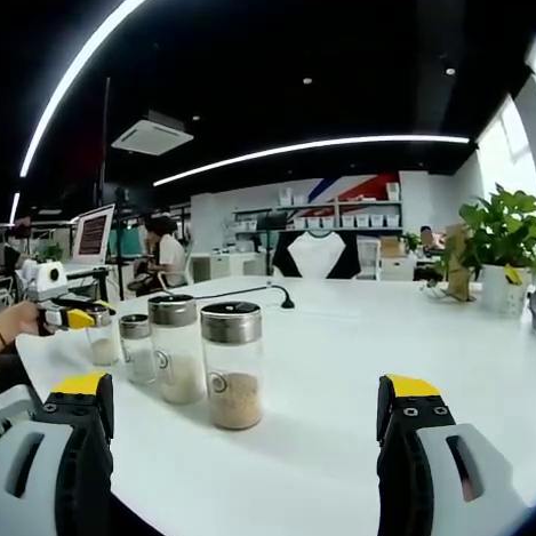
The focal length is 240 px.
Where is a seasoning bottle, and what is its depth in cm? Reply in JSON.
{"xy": [231, 324], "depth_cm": 18.5}
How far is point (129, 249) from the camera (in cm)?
193.3
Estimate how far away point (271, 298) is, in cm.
77.2
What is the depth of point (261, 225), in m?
4.29
